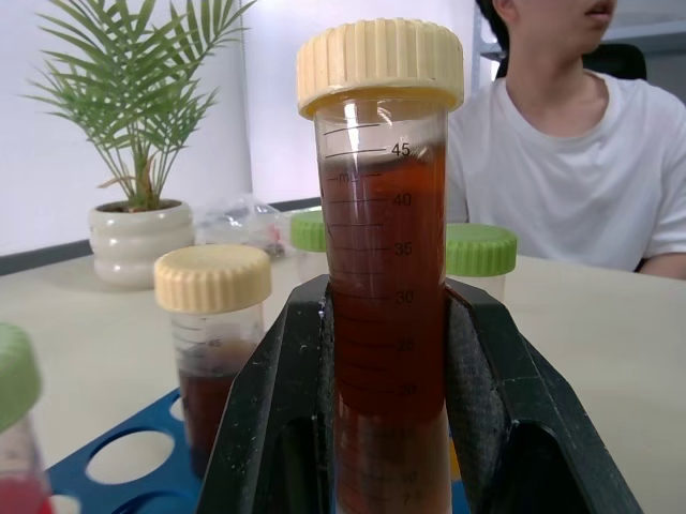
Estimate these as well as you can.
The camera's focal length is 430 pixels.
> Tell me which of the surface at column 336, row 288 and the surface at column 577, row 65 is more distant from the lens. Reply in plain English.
The surface at column 577, row 65 lies farther out.
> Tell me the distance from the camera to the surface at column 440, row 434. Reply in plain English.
It's about 8.8 cm away.
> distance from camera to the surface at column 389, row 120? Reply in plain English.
Around 7.4 cm.
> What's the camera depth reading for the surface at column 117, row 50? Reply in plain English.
Close to 36.2 cm.
